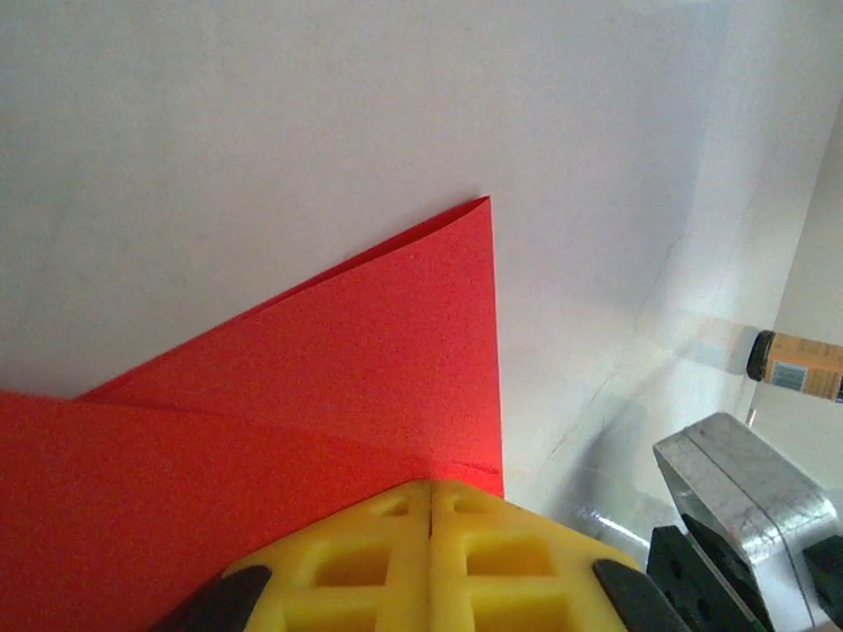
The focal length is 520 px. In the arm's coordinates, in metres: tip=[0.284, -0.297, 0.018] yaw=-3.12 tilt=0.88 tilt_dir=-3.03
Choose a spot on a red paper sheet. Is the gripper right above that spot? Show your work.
Red paper sheet: pixel (129, 506)
Spot straight below the gripper: (418, 500)
Offset right in the image: about -0.044 m
Offset up in the image: about 0.030 m
Image right, in the arm's axes = (cos(yaw), sin(yaw)) = (cos(-3.12), sin(-3.12)) = (-1.000, -0.022)
Image up, in the arm's axes = (-sin(yaw), cos(yaw)) = (0.022, -1.000)
Move = offset right * image right + offset up * image up = -0.044 * (-1.000, -0.022) + 0.030 * (0.022, -1.000) = (0.045, -0.029) m
Goal = tip + move = (0.284, -0.297) + (0.045, -0.029) = (0.329, -0.326) m
Distance to move = sqrt(0.045^2 + (-0.029)^2) = 0.054 m
Lined up (within 0.02 m)? 0.054 >= 0.02, so no
